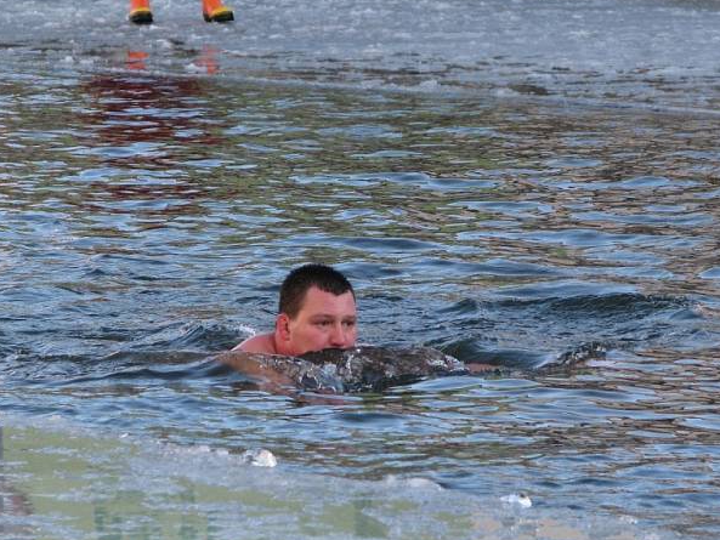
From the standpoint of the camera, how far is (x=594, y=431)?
464 inches

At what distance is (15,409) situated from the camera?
12471mm

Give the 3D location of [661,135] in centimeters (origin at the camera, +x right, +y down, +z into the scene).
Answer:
(199, -89, 2461)

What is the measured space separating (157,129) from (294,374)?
12544mm

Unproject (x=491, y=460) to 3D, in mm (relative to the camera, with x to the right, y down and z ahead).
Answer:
(387, 563, 10977)

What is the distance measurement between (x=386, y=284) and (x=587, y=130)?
825 centimetres

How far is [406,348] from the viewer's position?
46.2ft

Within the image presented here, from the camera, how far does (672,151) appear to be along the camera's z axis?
76.6ft

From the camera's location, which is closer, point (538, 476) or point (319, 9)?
point (538, 476)

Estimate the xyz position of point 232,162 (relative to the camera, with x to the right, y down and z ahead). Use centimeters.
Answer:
(-79, -67, 2317)

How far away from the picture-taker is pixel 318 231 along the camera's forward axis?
62.2 feet

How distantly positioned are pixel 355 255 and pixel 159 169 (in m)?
4.94

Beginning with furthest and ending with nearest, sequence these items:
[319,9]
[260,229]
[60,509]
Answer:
[319,9], [260,229], [60,509]

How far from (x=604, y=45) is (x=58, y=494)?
2424 centimetres

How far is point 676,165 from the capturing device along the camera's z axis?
22.4m

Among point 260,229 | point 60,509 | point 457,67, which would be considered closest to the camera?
point 60,509

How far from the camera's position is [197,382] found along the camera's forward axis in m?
13.4

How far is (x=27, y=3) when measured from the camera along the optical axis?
139ft

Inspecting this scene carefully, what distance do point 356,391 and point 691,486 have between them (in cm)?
313

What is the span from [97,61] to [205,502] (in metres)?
23.7

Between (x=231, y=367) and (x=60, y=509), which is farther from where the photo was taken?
(x=231, y=367)

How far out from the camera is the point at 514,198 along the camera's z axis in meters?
20.5

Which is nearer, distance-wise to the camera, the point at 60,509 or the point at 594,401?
the point at 60,509
